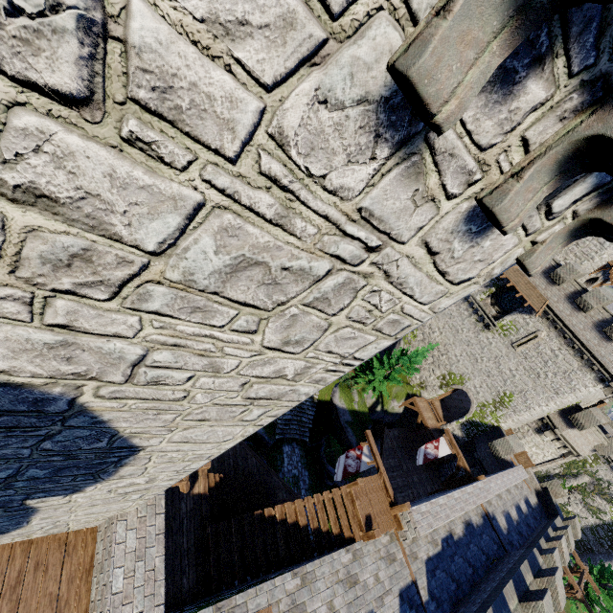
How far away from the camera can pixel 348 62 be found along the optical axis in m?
1.11

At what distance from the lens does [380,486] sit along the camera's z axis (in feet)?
44.2

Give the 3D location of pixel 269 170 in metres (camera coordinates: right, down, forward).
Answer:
(-0.16, -0.60, 1.35)

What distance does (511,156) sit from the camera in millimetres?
1646

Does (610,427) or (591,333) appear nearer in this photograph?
(591,333)

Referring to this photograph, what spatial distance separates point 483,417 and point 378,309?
3276 cm

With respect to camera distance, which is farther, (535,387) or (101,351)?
(535,387)

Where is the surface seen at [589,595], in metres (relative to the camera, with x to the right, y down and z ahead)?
(28.79, 29.37, 31.17)

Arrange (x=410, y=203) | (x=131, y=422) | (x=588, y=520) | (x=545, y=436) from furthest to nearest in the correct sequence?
(x=588, y=520) → (x=545, y=436) → (x=131, y=422) → (x=410, y=203)

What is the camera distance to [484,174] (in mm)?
1696

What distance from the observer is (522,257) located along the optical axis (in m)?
2.45

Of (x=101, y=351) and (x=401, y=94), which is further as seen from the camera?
(x=101, y=351)

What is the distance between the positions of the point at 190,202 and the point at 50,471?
154 inches

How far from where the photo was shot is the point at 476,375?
30359 millimetres

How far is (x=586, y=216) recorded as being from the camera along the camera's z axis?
2225mm

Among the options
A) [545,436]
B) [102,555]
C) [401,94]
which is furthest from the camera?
[545,436]

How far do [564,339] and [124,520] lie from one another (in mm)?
32710

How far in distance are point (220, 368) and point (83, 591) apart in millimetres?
7021

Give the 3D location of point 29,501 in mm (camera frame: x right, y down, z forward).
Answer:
(-3696, 2598, 4086)

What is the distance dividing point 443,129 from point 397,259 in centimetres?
94

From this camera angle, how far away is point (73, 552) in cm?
617

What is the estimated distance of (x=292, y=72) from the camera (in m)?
1.09

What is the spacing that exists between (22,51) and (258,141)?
718mm
